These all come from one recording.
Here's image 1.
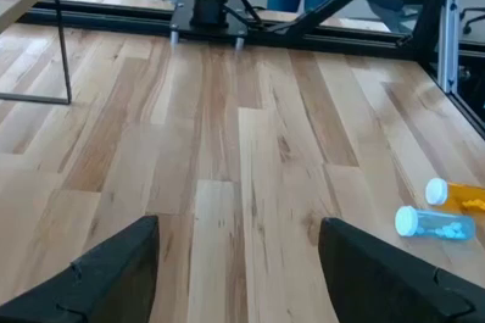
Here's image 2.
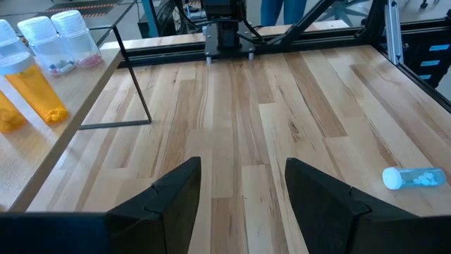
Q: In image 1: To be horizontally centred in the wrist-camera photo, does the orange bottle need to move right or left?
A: left
